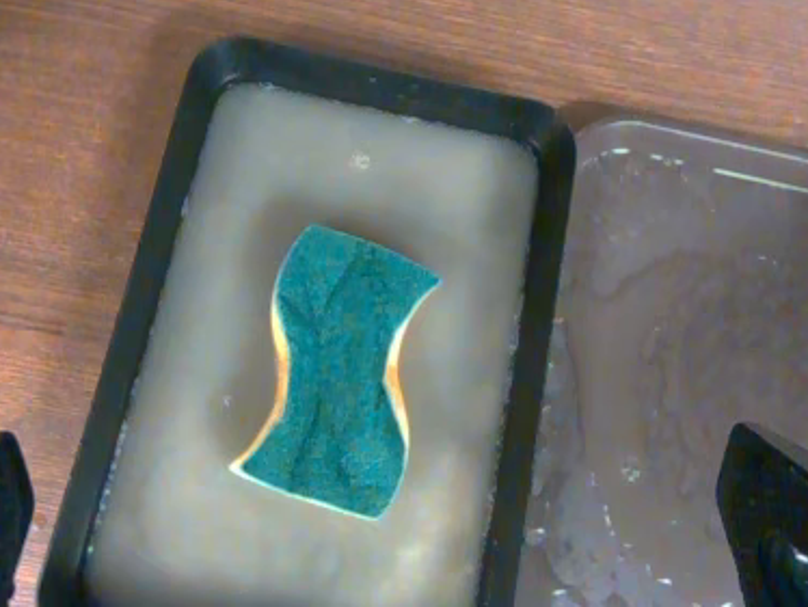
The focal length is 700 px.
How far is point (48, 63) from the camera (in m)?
0.369
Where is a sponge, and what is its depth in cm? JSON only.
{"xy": [327, 452], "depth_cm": 29.2}
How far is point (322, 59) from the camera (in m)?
0.348
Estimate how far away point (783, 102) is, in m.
0.403
